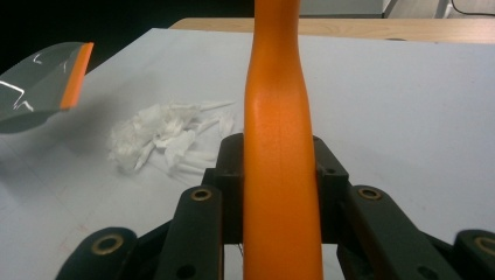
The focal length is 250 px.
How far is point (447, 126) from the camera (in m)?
0.227
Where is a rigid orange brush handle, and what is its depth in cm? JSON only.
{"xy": [283, 238], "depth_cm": 7.0}
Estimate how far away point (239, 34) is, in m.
0.472
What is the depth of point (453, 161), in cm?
20.4
